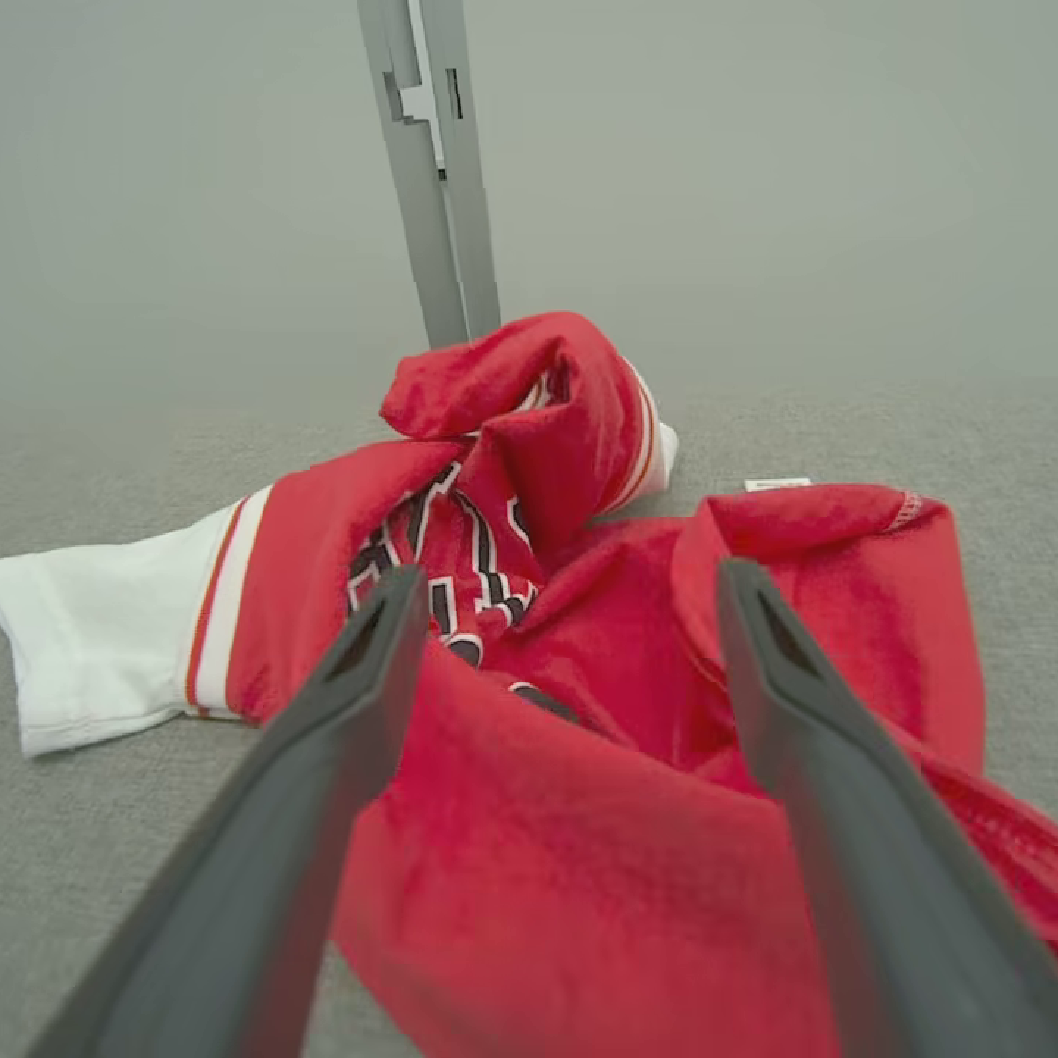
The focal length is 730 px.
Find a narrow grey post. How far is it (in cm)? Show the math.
Position in the image: (437, 207)
Endpoints: (391, 174), (478, 157)
Span in pixels = √((478 − 391)² + (174 − 157)²) = 89 px
True span ≈ 7.7 cm
Distance from the camera = focal length × true span ÷ span in pixels = 730 × 7.7 ÷ 89 = 63.2 cm
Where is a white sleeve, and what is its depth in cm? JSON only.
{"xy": [91, 604], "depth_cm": 24.4}
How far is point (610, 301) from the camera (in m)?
0.646
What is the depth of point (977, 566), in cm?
24.8
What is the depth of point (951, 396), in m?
0.358
